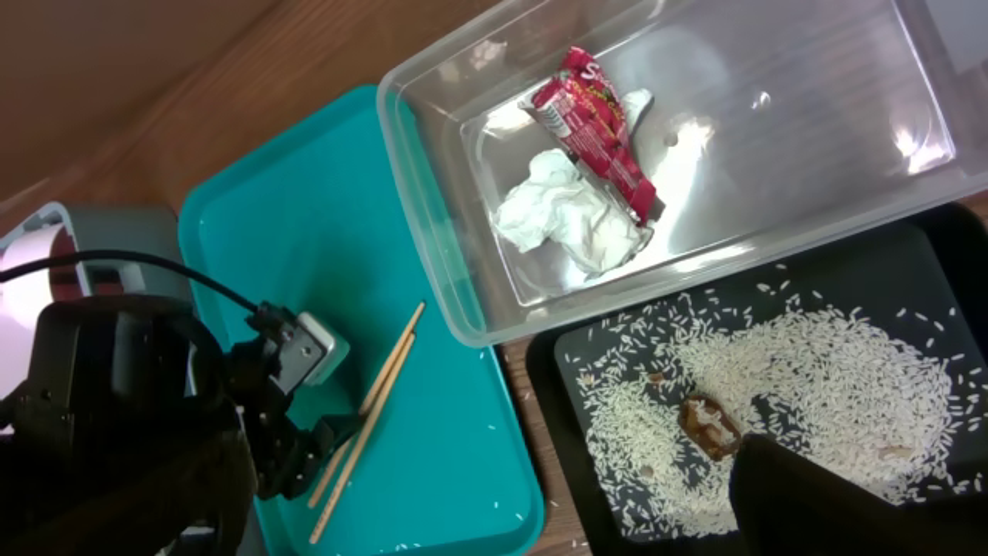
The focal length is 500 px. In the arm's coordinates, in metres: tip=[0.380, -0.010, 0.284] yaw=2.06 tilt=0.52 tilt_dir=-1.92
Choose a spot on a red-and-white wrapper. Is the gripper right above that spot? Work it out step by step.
Red-and-white wrapper: pixel (575, 107)
Going straight down, the gripper lands at: (634, 306)
Gap right in the picture ≈ -0.038 m
Gap up in the picture ≈ 0.138 m
Picture right, in the arm's axes = (cos(yaw), sin(yaw)) = (cos(2.06), sin(2.06)) = (-0.470, 0.883)
Picture up, in the arm's axes = (-sin(yaw), cos(yaw)) = (-0.883, -0.470)
Move = gap right × picture right + gap up × picture up = -0.038 × (-0.470, 0.883) + 0.138 × (-0.883, -0.470) = (-0.104, -0.098) m
Goal = tip + move = (0.380, -0.010) + (-0.104, -0.098) = (0.276, -0.108) m
Distance to move = √((-0.104)² + (-0.098)²) = 0.143 m
Lined up (within 0.02 m)? 0.143 ≥ 0.02, so no
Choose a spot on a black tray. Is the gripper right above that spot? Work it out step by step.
Black tray: pixel (951, 229)
Going straight down, the gripper lands at: (634, 306)
Gap right in the picture ≈ 0.179 m
Gap up in the picture ≈ 0.053 m
Picture right, in the arm's axes = (cos(yaw), sin(yaw)) = (cos(2.06), sin(2.06)) = (-0.470, 0.883)
Picture up, in the arm's axes = (-sin(yaw), cos(yaw)) = (-0.883, -0.470)
Move = gap right × picture right + gap up × picture up = 0.179 × (-0.470, 0.883) + 0.053 × (-0.883, -0.470) = (-0.131, 0.133) m
Goal = tip + move = (0.380, -0.010) + (-0.131, 0.133) = (0.249, 0.123) m
Distance to move = √((-0.131)² + 0.133²) = 0.187 m
Lined up (within 0.02 m)? 0.187 ≥ 0.02, so no
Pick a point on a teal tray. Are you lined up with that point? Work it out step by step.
Teal tray: pixel (294, 229)
Going straight down, the gripper lands at: (634, 306)
Gap right in the picture ≈ -0.317 m
Gap up in the picture ≈ 0.060 m
Picture right, in the arm's axes = (cos(yaw), sin(yaw)) = (cos(2.06), sin(2.06)) = (-0.470, 0.883)
Picture up, in the arm's axes = (-sin(yaw), cos(yaw)) = (-0.883, -0.470)
Move = gap right × picture right + gap up × picture up = -0.317 × (-0.470, 0.883) + 0.060 × (-0.883, -0.470) = (0.096, -0.308) m
Goal = tip + move = (0.380, -0.010) + (0.096, -0.308) = (0.476, -0.318) m
Distance to move = √(0.096² + (-0.308)²) = 0.323 m
Lined up (within 0.02 m)? 0.323 ≥ 0.02, so no
